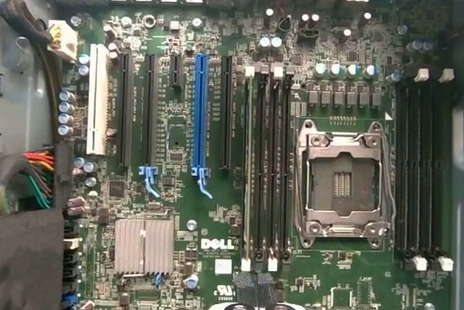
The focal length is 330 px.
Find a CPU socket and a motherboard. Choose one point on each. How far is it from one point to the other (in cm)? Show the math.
CPU socket: at (342, 179), depth ≈ 26.4 cm
Motherboard: at (260, 141), depth ≈ 26.4 cm
Gap across the image ≈ 7.3 cm
Depth gap = 26.4 - 26.4 = 0.0 cm
Distance = sqrt(gap across the image^2 + depth gap^2) = sqrt(7.3^2 + 0.0^2) = 7.3 cm
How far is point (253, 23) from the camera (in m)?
0.27
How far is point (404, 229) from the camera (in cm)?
26.2
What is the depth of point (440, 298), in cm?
26.5
